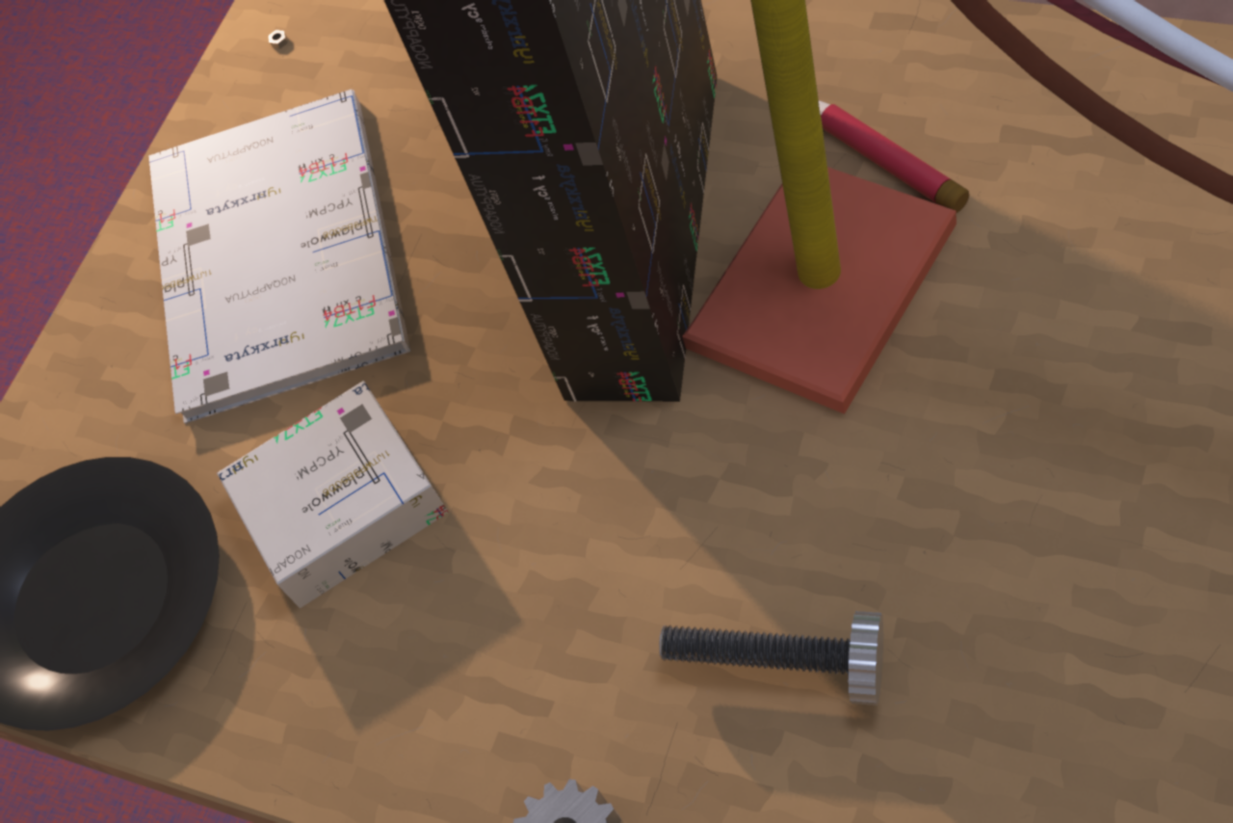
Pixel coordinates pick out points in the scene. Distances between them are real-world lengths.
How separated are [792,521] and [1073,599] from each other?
0.418 feet

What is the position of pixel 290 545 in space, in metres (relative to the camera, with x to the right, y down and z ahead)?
(-0.151, 0.062, 0.728)

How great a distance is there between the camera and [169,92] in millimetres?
2042

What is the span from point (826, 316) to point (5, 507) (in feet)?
1.379

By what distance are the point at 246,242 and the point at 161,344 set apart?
7.1 cm

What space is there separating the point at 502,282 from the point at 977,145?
9.99 inches

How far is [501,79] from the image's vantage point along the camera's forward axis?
0.567 metres

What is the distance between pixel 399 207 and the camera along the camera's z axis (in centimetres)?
85.6

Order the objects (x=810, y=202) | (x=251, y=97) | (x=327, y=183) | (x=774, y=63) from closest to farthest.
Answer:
(x=774, y=63), (x=810, y=202), (x=327, y=183), (x=251, y=97)

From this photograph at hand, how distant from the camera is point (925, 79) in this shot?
82.8 cm

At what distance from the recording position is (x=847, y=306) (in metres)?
0.750

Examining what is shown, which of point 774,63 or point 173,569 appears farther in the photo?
point 173,569

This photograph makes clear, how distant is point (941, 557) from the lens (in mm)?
693

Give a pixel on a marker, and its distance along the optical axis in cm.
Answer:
(893, 158), 79.0 cm

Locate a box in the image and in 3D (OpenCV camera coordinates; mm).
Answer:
(330, 494), at (-134, 39, 737)

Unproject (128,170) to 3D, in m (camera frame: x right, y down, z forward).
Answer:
(-0.618, -0.306, 1.986)

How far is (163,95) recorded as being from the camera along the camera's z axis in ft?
6.695

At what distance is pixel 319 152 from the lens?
2.864 feet

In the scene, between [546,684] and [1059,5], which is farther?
[546,684]
